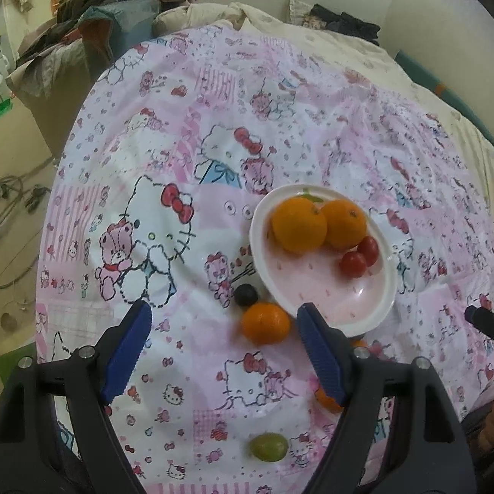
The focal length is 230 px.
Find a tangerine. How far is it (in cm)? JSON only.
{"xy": [298, 224], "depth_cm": 22.4}
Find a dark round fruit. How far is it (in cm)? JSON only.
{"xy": [246, 295], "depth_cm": 21.2}
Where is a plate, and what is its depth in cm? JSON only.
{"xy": [353, 306], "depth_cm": 23.0}
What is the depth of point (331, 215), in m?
0.25
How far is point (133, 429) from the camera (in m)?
0.14
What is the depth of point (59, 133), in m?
0.59
